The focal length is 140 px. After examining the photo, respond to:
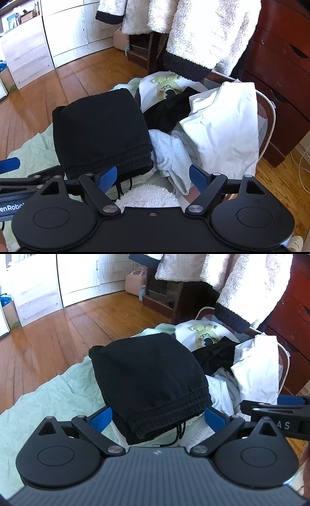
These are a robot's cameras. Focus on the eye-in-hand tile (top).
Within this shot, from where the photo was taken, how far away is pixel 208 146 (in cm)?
35.2

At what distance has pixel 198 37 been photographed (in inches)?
10.91

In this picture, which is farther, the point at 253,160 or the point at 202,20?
the point at 253,160

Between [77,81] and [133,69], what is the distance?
0.418 m

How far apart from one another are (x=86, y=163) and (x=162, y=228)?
0.306 m

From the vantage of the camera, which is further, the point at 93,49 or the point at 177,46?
the point at 93,49

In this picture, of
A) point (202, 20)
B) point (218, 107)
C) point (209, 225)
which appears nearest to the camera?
point (209, 225)

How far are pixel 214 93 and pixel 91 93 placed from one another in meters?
0.703

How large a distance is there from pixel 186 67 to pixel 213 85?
17.0 centimetres

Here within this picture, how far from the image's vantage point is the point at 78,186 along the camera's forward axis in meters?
0.078

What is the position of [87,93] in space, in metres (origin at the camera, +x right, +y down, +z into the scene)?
(-0.388, -0.245, 0.786)

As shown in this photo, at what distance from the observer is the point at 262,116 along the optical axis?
0.364m

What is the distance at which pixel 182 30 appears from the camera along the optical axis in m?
0.278

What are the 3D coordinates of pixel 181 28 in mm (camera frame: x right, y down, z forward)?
(70, -256, 277)

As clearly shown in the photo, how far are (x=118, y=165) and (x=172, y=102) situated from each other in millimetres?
230

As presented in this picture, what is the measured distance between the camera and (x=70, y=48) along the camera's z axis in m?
1.056

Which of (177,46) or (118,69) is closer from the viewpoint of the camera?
(177,46)

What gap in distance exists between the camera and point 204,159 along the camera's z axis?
0.358m

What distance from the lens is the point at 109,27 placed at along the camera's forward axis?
3.745 ft

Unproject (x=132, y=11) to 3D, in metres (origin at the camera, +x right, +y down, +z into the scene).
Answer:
(-0.080, -0.491, 0.419)

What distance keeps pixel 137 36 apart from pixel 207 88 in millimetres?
858

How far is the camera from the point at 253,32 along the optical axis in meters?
0.282

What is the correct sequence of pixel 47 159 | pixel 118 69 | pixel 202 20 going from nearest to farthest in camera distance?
pixel 202 20 → pixel 47 159 → pixel 118 69
